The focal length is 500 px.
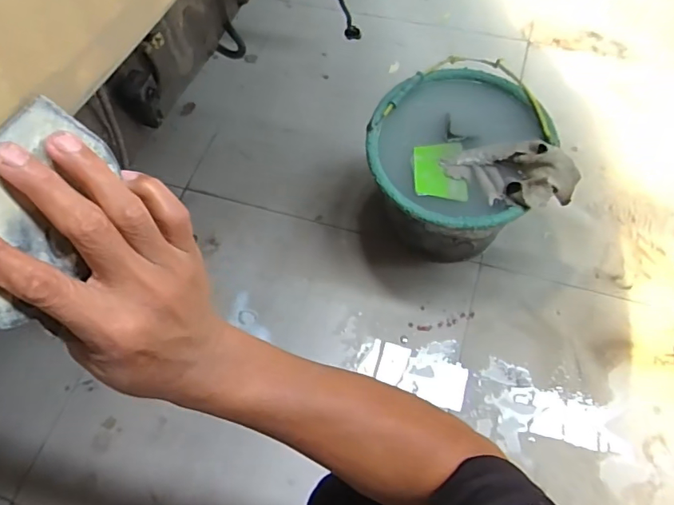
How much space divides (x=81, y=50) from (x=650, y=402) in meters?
0.860

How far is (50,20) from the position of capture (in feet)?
0.746

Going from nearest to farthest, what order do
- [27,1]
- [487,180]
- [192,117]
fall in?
1. [27,1]
2. [487,180]
3. [192,117]

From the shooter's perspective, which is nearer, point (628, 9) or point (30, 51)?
point (30, 51)

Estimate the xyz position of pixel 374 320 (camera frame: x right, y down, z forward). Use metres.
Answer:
(0.065, 0.117, 0.862)

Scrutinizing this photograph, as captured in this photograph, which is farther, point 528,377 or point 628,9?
point 628,9

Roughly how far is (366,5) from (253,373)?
1193 millimetres

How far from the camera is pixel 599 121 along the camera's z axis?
104.1cm

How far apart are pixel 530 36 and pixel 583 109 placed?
278 mm

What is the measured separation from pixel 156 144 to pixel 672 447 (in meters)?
1.072

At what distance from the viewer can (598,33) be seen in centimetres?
123.1

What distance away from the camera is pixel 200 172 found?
104.3 centimetres

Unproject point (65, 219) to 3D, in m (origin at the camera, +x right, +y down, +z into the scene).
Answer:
(-0.123, -0.015, 0.226)

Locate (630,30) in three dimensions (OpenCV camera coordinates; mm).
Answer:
(730, -551, 1247)

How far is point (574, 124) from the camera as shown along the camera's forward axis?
107.9 cm

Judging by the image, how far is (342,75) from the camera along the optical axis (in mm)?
1171

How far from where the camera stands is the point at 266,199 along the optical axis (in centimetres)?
100.8

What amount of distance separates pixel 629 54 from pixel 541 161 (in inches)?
27.86

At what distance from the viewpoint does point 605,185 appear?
3.393ft

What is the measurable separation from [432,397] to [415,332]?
111 millimetres

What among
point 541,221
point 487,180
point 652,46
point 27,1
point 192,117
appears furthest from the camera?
point 652,46

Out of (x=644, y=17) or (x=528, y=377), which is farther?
(x=644, y=17)

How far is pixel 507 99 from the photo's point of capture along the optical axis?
806mm
